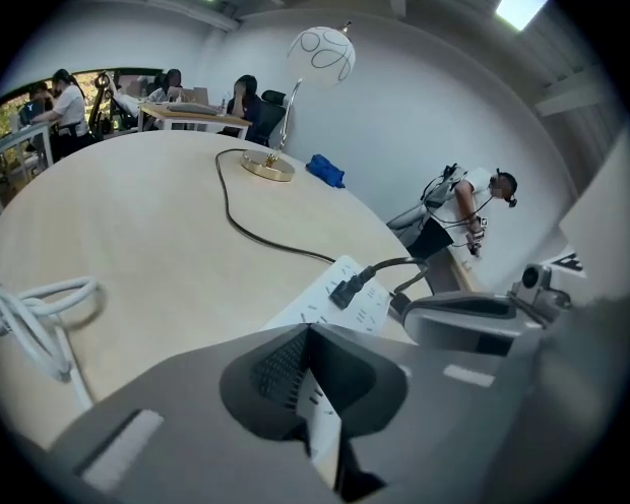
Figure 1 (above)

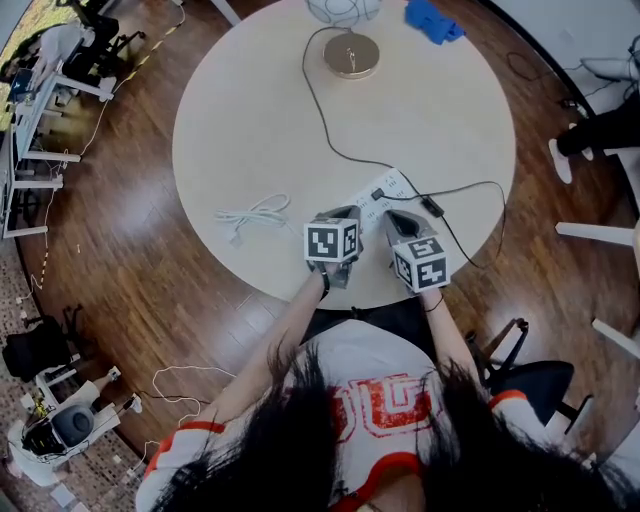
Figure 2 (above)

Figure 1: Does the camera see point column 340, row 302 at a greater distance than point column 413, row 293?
nope

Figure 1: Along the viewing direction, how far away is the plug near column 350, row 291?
That's 14.4 cm.

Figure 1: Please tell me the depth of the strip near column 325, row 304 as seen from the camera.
About 14.0 cm.

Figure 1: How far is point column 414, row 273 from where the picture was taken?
Roughly 34.7 cm from the viewpoint.

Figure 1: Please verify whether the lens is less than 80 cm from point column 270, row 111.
nope

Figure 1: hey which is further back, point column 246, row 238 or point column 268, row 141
Point column 268, row 141.

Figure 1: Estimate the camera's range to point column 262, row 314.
Around 12.2 cm.

